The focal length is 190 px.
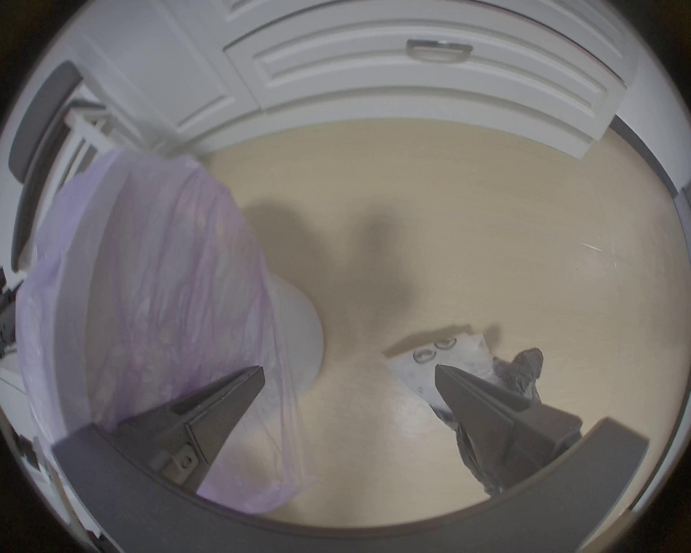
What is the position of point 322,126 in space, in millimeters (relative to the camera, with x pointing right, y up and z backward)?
(-55, 366, -379)

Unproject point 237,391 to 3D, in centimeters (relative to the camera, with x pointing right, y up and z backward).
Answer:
(-4.6, -4.8, -6.4)

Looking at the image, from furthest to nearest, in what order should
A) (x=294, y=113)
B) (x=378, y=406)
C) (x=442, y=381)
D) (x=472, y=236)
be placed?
(x=294, y=113), (x=472, y=236), (x=378, y=406), (x=442, y=381)

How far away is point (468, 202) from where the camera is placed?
24.6 centimetres

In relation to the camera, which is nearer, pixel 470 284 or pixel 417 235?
pixel 470 284

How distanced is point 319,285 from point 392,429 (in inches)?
8.51

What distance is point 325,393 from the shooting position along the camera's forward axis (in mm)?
221

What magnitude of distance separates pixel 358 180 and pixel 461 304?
0.256m

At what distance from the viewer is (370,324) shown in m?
0.235

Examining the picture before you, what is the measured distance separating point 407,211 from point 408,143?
16.5 cm

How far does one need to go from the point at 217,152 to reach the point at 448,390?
2.648ft

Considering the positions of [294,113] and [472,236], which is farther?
[294,113]

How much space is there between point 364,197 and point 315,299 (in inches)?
7.10

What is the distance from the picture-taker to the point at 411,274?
9.41 inches

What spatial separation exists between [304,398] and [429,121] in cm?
56.7

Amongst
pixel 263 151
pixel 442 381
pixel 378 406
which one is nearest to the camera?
pixel 442 381

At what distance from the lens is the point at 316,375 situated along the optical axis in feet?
0.755

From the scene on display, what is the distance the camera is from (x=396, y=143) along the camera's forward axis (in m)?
0.311

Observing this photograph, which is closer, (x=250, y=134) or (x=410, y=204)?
(x=410, y=204)

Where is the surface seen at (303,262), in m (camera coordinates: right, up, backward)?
(-0.064, 0.022, -0.283)

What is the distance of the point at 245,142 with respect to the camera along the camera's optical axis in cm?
45.3

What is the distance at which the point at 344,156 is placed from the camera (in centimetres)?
33.0

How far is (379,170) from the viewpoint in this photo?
29.9 centimetres
